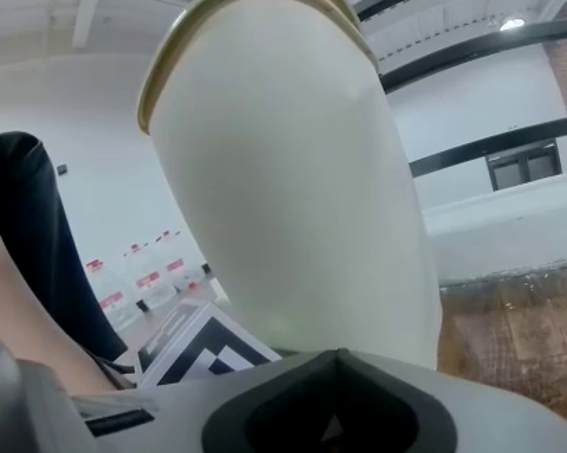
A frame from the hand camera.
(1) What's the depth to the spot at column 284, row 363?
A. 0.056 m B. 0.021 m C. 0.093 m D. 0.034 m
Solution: C
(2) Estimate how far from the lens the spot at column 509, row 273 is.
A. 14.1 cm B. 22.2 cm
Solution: B
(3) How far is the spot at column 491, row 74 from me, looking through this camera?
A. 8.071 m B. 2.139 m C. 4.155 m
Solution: B
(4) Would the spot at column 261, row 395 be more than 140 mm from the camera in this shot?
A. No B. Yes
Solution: A
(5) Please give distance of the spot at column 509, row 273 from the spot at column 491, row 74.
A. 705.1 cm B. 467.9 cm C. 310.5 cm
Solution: B
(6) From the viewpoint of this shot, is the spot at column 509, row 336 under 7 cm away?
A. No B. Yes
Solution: A
